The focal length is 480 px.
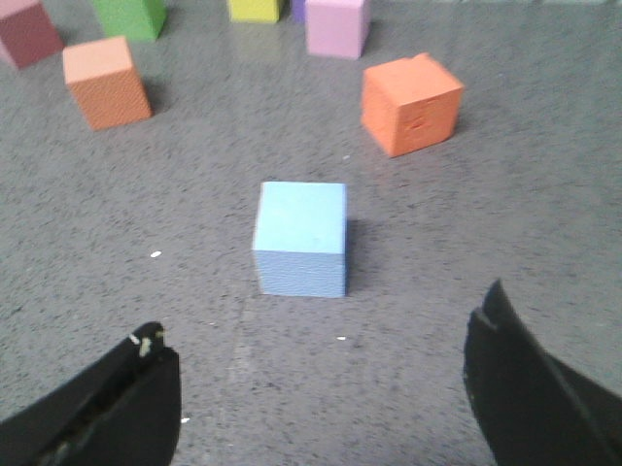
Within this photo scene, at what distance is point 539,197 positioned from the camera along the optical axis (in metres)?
0.40

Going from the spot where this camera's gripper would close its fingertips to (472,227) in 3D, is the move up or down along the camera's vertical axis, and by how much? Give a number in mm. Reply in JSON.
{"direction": "up", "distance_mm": 27}

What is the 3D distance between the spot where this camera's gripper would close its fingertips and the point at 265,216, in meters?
0.21

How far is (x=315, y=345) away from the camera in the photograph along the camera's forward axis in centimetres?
32.8

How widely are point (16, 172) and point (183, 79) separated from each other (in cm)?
19.1

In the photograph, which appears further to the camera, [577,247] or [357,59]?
[357,59]

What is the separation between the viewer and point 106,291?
36.1 centimetres

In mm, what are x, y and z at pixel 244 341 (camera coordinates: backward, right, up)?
(-332, -44, -83)

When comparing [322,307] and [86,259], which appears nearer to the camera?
[322,307]

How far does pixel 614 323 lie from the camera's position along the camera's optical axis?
0.33 meters

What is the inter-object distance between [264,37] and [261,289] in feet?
1.15

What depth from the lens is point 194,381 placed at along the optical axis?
317mm

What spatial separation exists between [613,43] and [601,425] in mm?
600

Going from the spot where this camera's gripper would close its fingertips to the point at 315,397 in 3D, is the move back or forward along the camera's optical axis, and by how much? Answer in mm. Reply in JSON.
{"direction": "forward", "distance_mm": 190}

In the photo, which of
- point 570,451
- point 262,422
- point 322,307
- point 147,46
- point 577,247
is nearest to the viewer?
point 570,451

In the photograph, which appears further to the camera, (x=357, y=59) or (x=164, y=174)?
(x=357, y=59)

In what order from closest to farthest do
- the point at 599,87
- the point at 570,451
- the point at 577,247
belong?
the point at 570,451
the point at 577,247
the point at 599,87

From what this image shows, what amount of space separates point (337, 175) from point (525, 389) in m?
0.35

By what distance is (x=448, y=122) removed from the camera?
1.418 feet

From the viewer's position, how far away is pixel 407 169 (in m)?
0.43

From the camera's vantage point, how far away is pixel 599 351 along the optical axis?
31.6 centimetres

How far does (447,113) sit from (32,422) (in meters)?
0.41

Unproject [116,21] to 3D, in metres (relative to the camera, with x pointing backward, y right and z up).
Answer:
(-0.563, -0.224, 0.233)

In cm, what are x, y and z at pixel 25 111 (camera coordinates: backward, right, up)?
(-50.4, -29.5, 11.6)

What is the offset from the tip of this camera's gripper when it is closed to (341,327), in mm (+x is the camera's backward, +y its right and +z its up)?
(-219, 21, -42)

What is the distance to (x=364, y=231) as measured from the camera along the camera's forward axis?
1.271 ft

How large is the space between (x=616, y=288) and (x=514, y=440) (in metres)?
0.31
